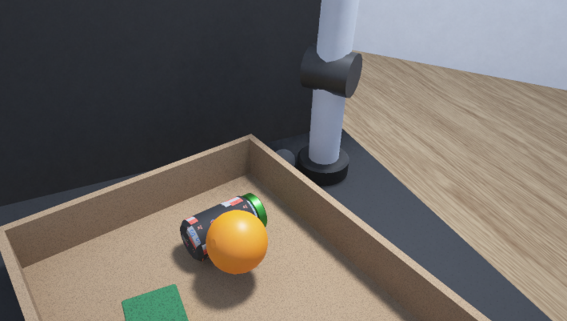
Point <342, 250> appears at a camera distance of 65.7 cm.
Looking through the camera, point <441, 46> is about 276.0 cm away.
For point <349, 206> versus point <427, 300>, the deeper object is point <349, 206>.
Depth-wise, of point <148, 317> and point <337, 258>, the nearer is point <148, 317>.
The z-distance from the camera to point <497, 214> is 171.5 cm.
